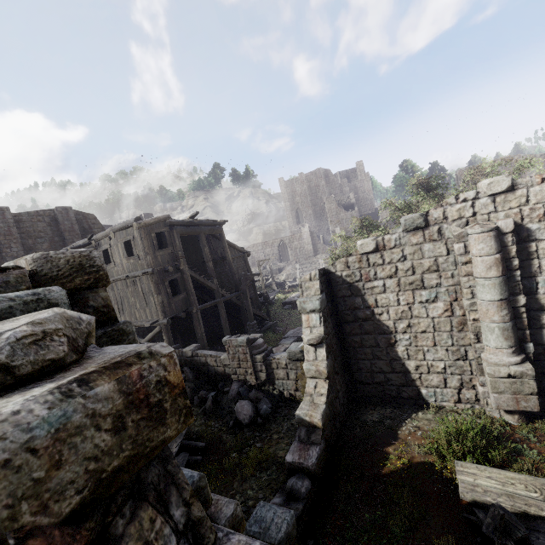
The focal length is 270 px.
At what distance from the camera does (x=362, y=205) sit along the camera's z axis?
208 ft

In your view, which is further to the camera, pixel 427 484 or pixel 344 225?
pixel 344 225

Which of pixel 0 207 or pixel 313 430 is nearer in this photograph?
pixel 313 430

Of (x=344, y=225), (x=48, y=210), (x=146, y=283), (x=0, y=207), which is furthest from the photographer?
(x=344, y=225)

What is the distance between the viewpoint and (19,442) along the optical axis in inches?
32.1

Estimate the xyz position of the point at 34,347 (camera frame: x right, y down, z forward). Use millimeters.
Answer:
(-1032, 323, 1182)

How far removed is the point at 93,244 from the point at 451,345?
761 inches

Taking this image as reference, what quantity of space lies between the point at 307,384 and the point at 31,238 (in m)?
26.9

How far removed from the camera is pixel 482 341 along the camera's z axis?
7.86 m

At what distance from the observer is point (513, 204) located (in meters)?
7.24

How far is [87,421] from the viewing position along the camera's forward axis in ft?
3.19

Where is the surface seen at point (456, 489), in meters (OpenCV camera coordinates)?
(4.10, 4.84, 6.09)

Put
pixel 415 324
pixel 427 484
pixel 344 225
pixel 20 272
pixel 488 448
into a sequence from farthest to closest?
pixel 344 225 > pixel 415 324 > pixel 488 448 > pixel 427 484 > pixel 20 272

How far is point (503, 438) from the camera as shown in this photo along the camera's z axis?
22.6 feet

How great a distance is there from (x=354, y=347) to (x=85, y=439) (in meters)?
9.95

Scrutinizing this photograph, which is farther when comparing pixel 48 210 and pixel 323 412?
pixel 48 210

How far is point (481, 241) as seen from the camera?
724 centimetres

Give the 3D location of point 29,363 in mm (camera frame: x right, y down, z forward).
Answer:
(-1012, 378, 1135)

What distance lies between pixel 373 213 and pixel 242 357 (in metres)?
55.7

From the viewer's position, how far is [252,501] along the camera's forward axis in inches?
273

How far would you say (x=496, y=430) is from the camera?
22.5 feet

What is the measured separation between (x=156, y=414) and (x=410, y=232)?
8921mm

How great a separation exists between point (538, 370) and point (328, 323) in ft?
19.3
